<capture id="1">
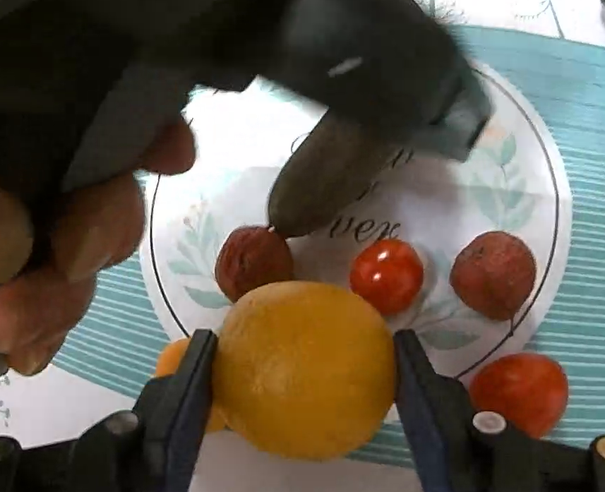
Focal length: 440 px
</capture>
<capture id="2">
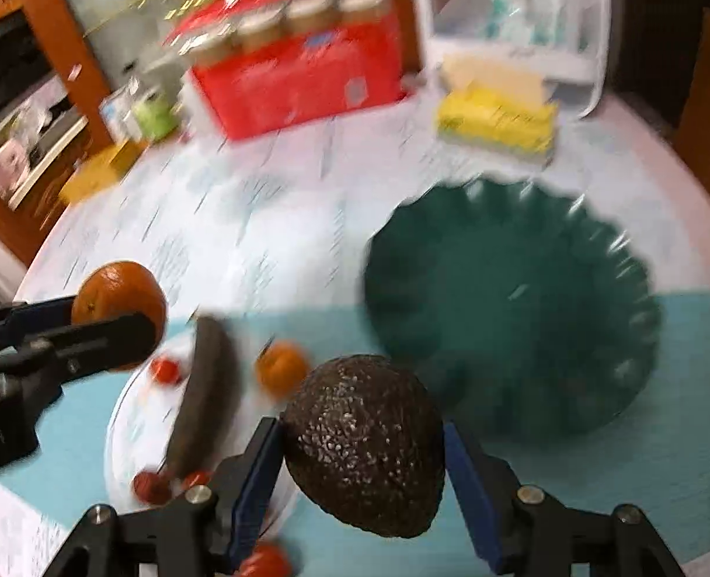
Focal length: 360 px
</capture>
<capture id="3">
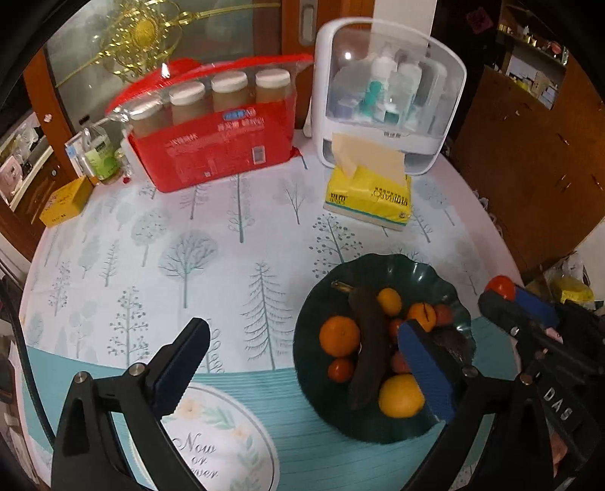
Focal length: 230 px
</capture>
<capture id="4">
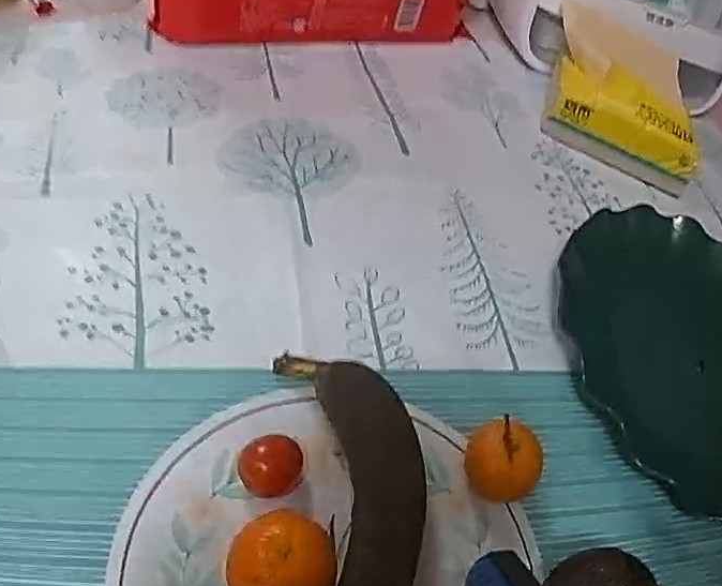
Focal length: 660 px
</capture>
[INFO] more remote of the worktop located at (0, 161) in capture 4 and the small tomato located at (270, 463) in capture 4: worktop
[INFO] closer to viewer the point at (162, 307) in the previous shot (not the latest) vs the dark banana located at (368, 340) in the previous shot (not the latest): dark banana located at (368, 340) in the previous shot (not the latest)
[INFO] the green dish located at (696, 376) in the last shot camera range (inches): 15
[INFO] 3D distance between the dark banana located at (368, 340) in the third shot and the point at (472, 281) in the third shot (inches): 9
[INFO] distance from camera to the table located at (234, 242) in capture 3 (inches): 13
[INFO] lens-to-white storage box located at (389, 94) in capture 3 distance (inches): 12
